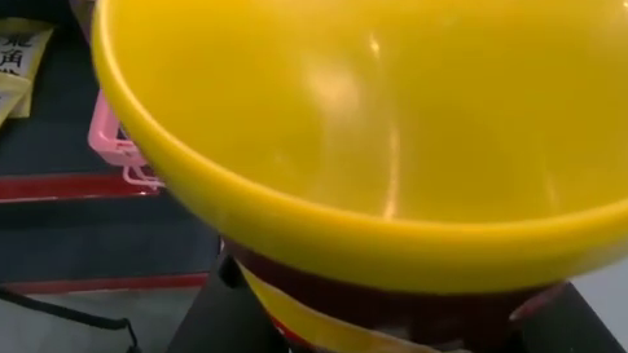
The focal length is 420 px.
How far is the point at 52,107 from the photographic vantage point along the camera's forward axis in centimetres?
66.9

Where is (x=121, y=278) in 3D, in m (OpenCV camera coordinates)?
(-0.415, 0.222, 0.945)

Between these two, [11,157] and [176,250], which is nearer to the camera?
[11,157]

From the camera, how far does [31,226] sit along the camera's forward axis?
3.266 feet

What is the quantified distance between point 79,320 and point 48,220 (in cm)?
23.7

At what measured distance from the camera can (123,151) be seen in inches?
15.67

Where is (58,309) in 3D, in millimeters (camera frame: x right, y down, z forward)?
(-578, 304, 999)

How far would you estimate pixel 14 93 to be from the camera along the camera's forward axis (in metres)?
0.66

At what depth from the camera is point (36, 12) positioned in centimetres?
71.8

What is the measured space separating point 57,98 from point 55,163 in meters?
0.11

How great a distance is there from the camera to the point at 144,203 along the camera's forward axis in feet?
3.31

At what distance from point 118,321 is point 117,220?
23.0 cm

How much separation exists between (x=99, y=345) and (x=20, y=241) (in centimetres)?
29.3

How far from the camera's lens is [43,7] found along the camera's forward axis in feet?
2.32

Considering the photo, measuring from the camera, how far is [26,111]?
0.66 meters

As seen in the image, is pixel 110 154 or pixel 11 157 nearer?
pixel 110 154
